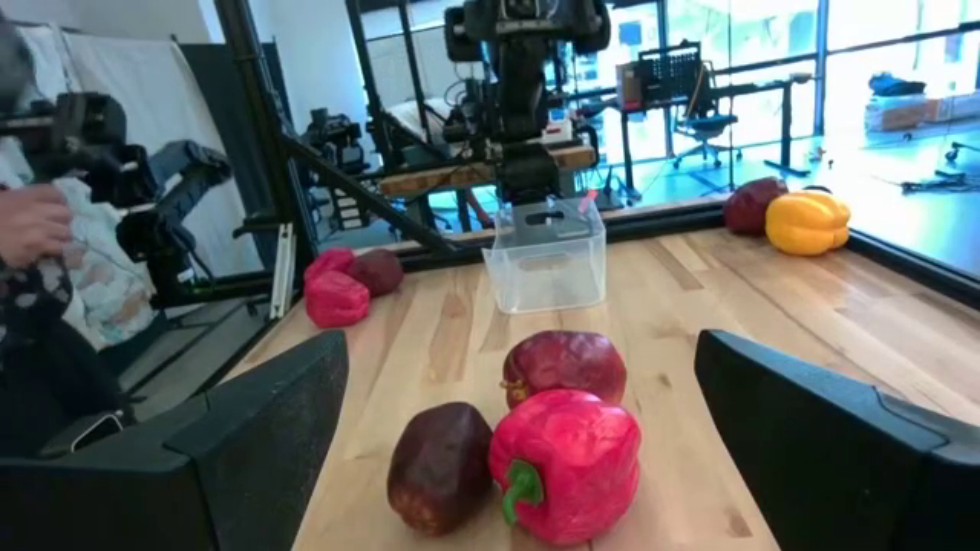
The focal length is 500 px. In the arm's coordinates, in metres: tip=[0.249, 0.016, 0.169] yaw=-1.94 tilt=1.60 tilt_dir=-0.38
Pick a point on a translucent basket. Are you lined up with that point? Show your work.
Translucent basket: at (545, 257)
Spot straight below the gripper: below the image
Error right in the image ≈ 0.031 m
Error up in the image ≈ 0.407 m
Image right, in the arm's axes = (cos(yaw), sin(yaw)) = (cos(-1.94), sin(-1.94)) = (-0.361, -0.933)
Image up, in the arm's axes = (-sin(yaw), cos(yaw)) = (0.933, -0.361)
Move = error right · image right + error up · image up = 0.031 · (-0.361, -0.933) + 0.407 · (0.933, -0.361) = (0.369, -0.176) m
Target = tip + move = (0.249, 0.016) + (0.369, -0.176) = (0.618, -0.160) m
Distance to move = √(0.369² + (-0.176)²) = 0.409 m
Lined up (within 0.02 m)? 0.409 ≥ 0.02, so no
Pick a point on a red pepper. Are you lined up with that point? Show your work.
Red pepper: at (567, 436)
Spot straight below the gripper: below the image
Error right in the image ≈ 0.011 m
Error up in the image ≈ 0.112 m
Image right, in the arm's axes = (cos(yaw), sin(yaw)) = (cos(-1.94), sin(-1.94)) = (-0.361, -0.933)
Image up, in the arm's axes = (-sin(yaw), cos(yaw)) = (0.933, -0.361)
Move = error right · image right + error up · image up = 0.011 · (-0.361, -0.933) + 0.112 · (0.933, -0.361) = (0.101, -0.051) m
Target = tip + move = (0.249, 0.016) + (0.101, -0.051) = (0.350, -0.035) m
Distance to move = √(0.101² + (-0.051)²) = 0.113 m
Lined up (within 0.02 m)? 0.113 ≥ 0.02, so no
